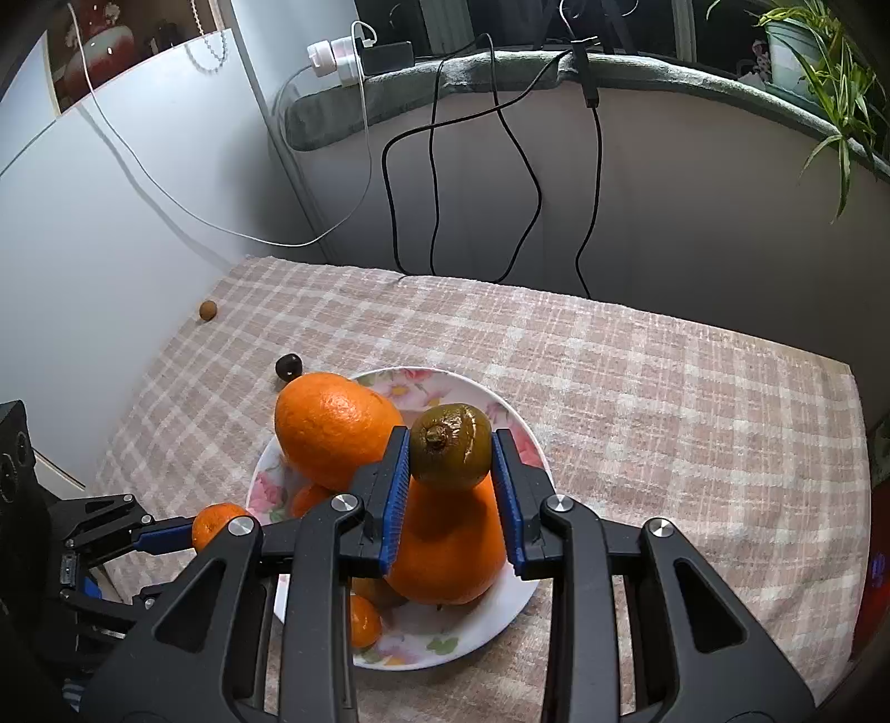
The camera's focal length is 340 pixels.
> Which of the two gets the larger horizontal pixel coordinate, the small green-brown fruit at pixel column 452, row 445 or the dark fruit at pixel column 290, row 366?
the small green-brown fruit
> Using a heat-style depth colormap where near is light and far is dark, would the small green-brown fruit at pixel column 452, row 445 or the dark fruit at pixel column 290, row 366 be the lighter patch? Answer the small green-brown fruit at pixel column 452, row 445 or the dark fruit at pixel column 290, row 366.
the small green-brown fruit
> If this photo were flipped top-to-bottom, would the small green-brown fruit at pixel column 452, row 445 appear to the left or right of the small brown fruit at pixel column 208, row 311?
right
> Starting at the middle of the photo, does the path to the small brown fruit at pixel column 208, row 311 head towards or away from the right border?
away from
